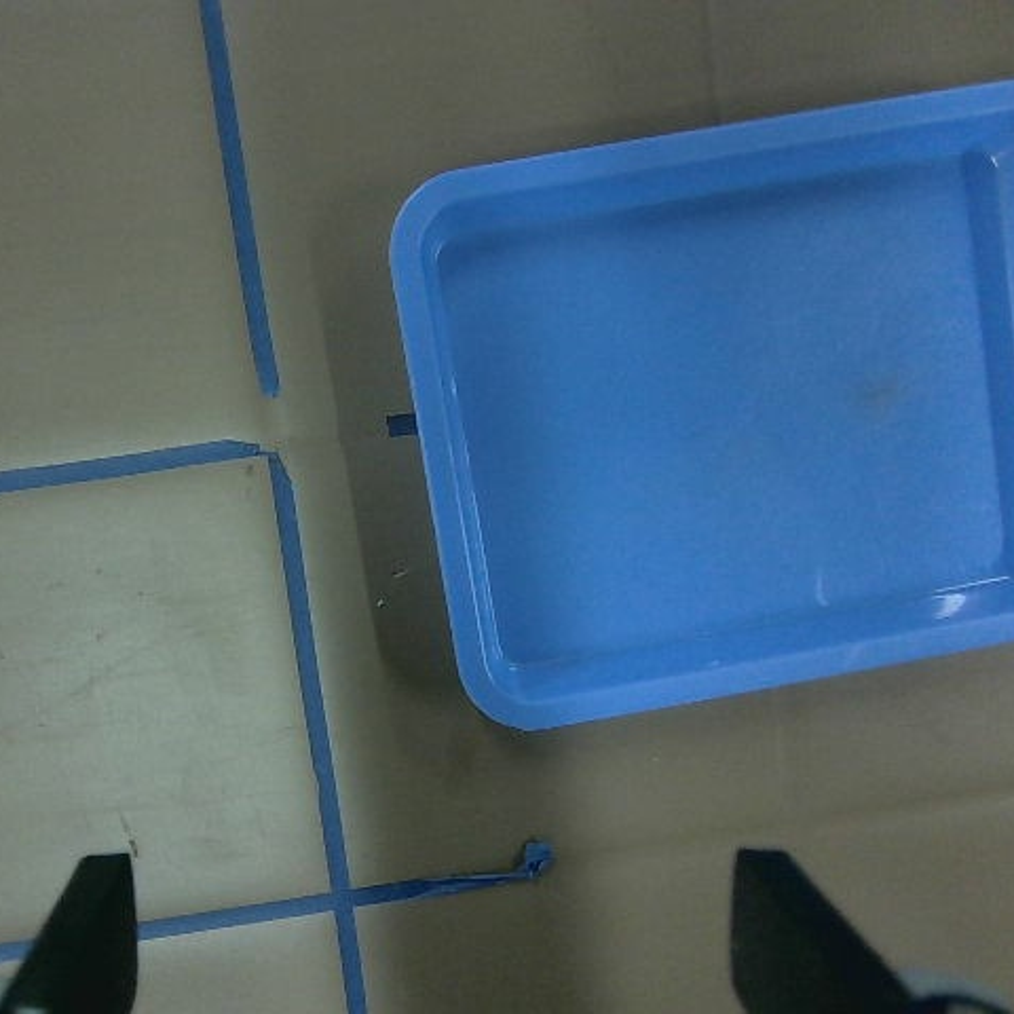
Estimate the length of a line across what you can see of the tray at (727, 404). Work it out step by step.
Actual size: about 26.7 cm
Opposite edges: (703, 132), (795, 683)
Size in the image = sqrt((795 - 703)^2 + (683 - 132)^2) = 559 px
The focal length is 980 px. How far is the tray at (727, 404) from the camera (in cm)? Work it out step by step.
Distance from the camera = focal length * actual size / size in the image = 980 * 26.7 / 559 = 46.8 cm
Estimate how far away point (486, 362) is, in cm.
48.6
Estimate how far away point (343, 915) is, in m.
0.512
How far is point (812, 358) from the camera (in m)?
0.493
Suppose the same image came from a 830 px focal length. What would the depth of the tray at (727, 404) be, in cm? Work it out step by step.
Distance from the camera = focal length * actual size / size in the image = 830 * 26.7 / 559 = 39.6 cm
